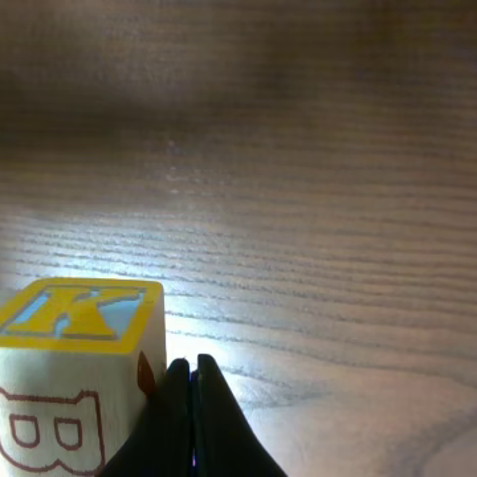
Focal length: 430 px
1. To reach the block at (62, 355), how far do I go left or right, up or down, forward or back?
About 2.0 centimetres to the left, 2.2 centimetres up and 1.4 centimetres back.
